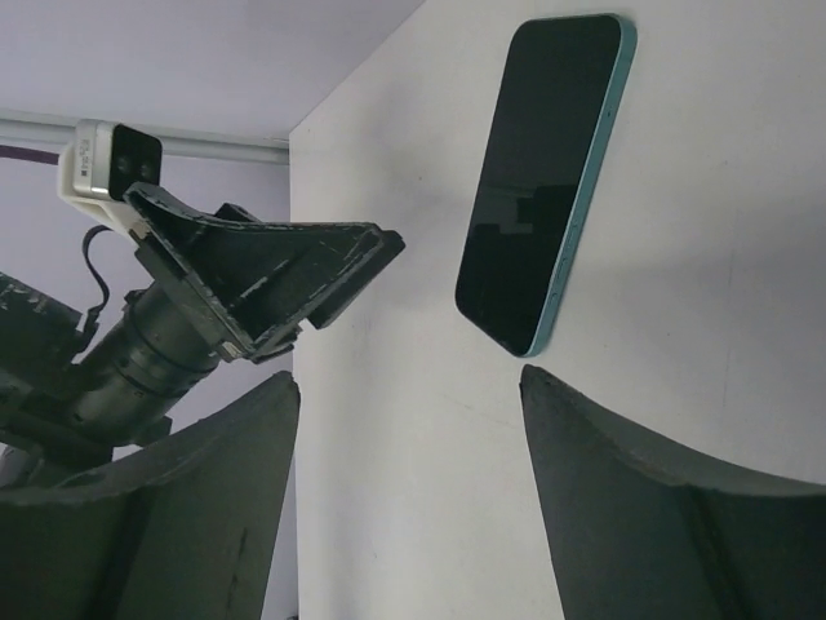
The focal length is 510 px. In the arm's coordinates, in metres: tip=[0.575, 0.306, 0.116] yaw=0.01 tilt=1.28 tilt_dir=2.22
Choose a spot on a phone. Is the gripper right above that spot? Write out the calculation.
Phone: pixel (569, 63)
Where the gripper would land: (637, 361)
Gap right in the image ≈ -0.023 m
Gap up in the image ≈ 0.121 m
Image right, in the arm's axes = (cos(yaw), sin(yaw)) = (cos(0.01), sin(0.01)) = (1.000, 0.010)
Image up, in the arm's axes = (-sin(yaw), cos(yaw)) = (-0.010, 1.000)
Move = gap right × image right + gap up × image up = -0.023 × (1.000, 0.010) + 0.121 × (-0.010, 1.000) = (-0.024, 0.121) m
New position = tip + move = (0.575, 0.306) + (-0.024, 0.121) = (0.551, 0.427) m
Length of the move = √((-0.024)² + 0.121²) = 0.123 m
Lined up (within 0.02 m)? 0.123 ≥ 0.02, so no
